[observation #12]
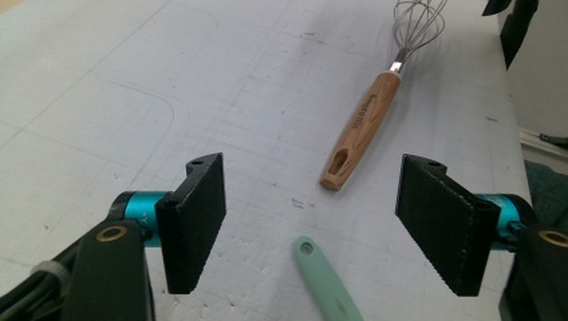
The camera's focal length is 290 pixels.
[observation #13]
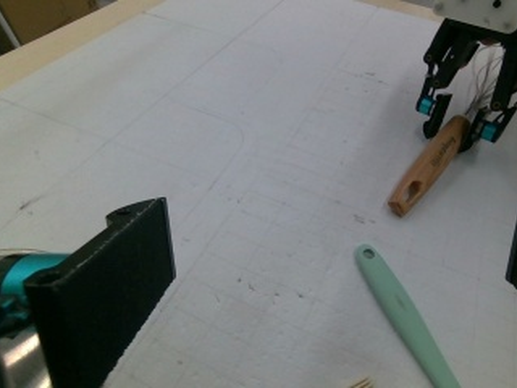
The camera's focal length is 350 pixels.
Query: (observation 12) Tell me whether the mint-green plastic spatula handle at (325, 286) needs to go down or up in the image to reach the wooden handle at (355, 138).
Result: up
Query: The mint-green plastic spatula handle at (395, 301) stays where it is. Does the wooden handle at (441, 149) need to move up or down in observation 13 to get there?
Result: down
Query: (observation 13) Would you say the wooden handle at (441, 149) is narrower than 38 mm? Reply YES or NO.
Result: YES.
